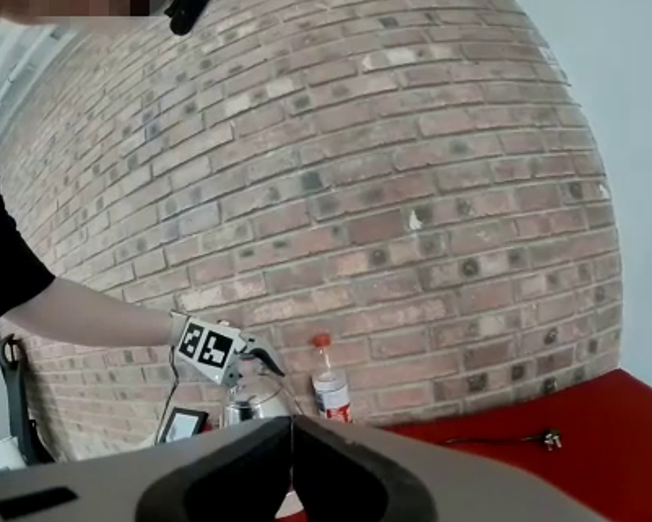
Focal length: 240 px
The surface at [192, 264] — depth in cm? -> approximately 50.9cm
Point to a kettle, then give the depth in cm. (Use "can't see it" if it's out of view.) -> [249, 405], 29.9cm
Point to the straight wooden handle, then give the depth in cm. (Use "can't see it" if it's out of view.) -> can't see it
